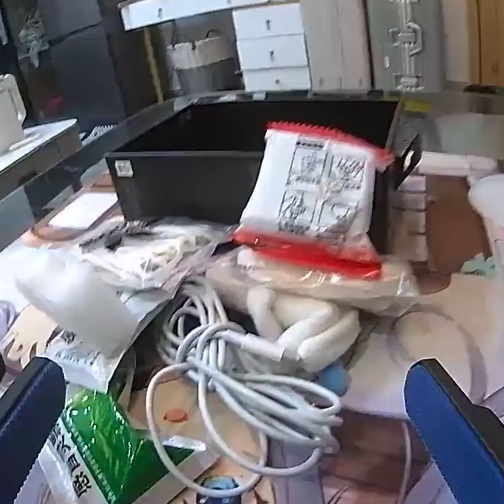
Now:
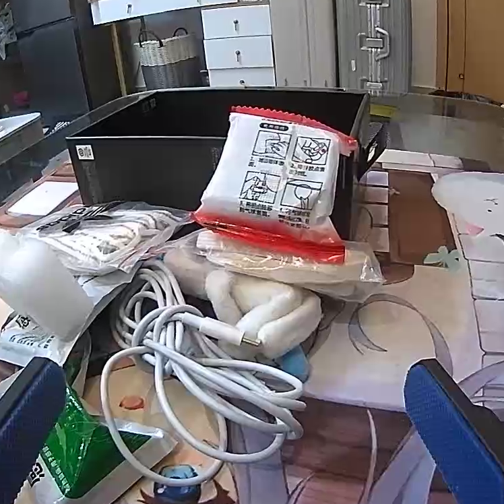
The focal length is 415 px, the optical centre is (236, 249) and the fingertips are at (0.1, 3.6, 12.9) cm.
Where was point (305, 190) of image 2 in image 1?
[342, 209]
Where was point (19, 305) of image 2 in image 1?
[63, 321]
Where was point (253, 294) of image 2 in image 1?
[293, 310]
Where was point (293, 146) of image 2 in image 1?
[329, 164]
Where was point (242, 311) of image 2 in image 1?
[283, 327]
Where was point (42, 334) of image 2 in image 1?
[87, 350]
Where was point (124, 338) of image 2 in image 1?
[168, 353]
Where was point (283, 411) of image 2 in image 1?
[320, 428]
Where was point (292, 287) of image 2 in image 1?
[331, 303]
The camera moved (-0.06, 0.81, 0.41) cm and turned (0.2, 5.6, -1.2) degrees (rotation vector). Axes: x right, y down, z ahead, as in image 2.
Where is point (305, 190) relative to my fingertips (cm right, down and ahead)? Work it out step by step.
Match in image 1: (342, 209)
Lens distortion: small
With the camera's turn undone = (342, 209) rotated by (-0.2, -5.6, 1.2) degrees = (300, 213)
Disparity in y = 213 - 190 = 23 px
Pixels from centre = 213 - 249 = -36 px
Depth = (focal length * move down - pixels from centre * move ahead) / disparity = (415 * 0.81 - (-36) * 0.41) / 23 = (336.15 - (-14.76)) / 23 = 350.91 / 23 = 15.3 cm
Right of the camera = (x - centre x) * depth / focal length = (305 - 236) * 15.3 / 415 = 2.5 cm
Down from the camera = (y - centre y) * depth / focal length = (190 - 249) * 15.3 / 415 = -2.2 cm
Offset = (right, down, depth) - fingertips = (2.5, -2.2, 15.3) - (0.1, 3.6, 12.9) = (2.4, -5.8, 2.4) cm
Would closing now pinch that exact spot? no
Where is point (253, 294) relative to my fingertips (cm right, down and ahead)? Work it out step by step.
Match in image 1: (293, 310)
Lens distortion: small
With the camera's turn undone = (293, 310) rotated by (-0.2, -5.6, 1.2) degrees = (251, 312)
Disparity in y = 312 - 294 = 18 px
Pixels from centre = 312 - 249 = 63 px
Depth = (focal length * move down - pixels from centre * move ahead) / disparity = (415 * 0.81 - 63 * 0.41) / 18 = (336.15 - 25.83) / 18 = 310.32 / 18 = 17.2 cm
Right of the camera = (x - centre x) * depth / focal length = (253 - 236) * 17.2 / 415 = 0.7 cm
Down from the camera = (y - centre y) * depth / focal length = (294 - 249) * 17.2 / 415 = 1.9 cm
Offset = (right, down, depth) - fingertips = (0.7, 1.9, 17.2) - (0.1, 3.6, 12.9) = (0.6, -1.7, 4.3) cm
Would closing now pinch that exact spot? no
